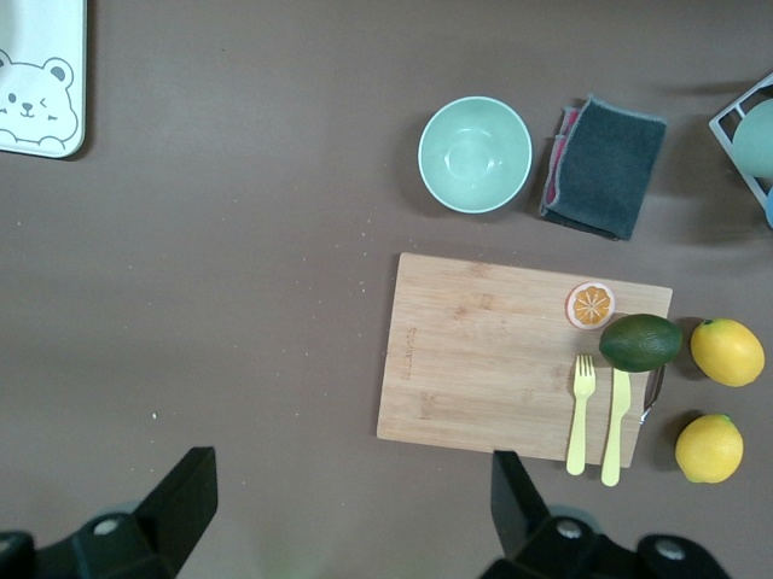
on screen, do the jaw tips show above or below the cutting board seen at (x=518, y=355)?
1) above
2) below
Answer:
2)
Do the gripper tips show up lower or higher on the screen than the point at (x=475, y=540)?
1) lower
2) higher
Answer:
2)
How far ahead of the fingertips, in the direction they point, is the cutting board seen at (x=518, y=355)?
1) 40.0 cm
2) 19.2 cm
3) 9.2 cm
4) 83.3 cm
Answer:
1)
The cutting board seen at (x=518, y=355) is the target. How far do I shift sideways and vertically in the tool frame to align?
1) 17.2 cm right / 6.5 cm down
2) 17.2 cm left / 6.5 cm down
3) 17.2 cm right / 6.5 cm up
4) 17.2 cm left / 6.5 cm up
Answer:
1)
